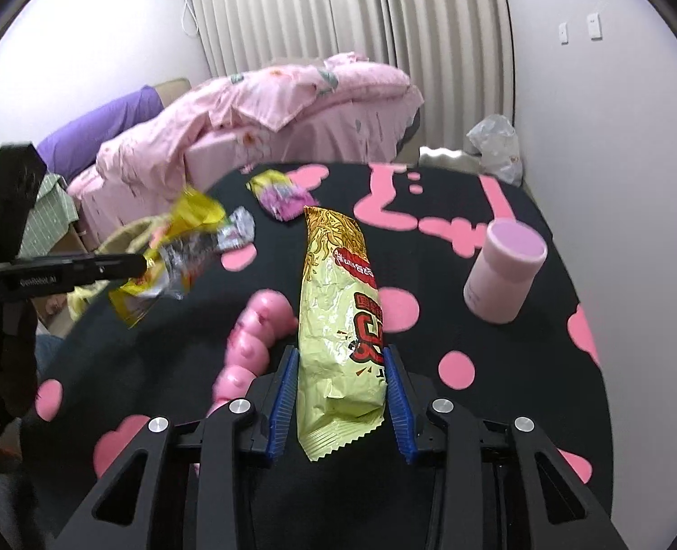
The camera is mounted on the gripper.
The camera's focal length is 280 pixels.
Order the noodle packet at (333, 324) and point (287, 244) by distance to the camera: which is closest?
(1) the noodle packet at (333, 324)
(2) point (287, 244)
1
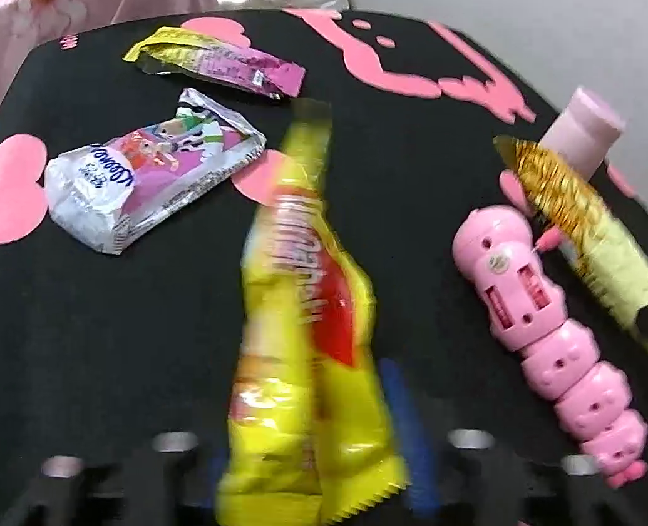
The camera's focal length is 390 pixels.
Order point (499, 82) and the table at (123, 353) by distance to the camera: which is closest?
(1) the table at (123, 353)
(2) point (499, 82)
1
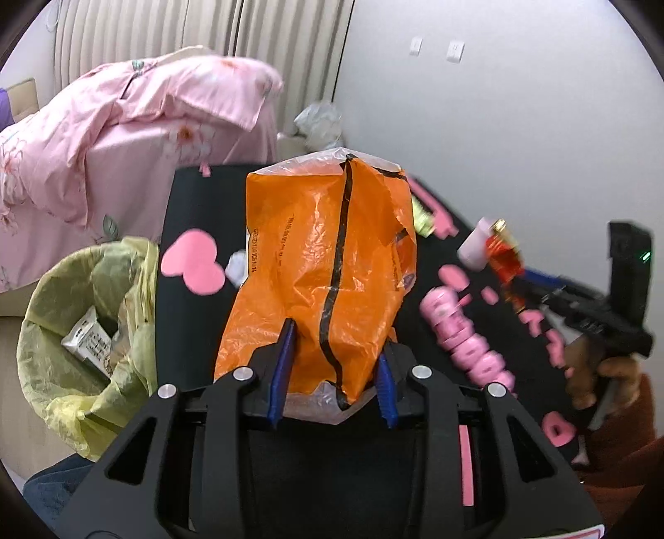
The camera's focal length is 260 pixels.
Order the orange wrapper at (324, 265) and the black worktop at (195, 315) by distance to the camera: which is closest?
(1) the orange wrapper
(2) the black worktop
1
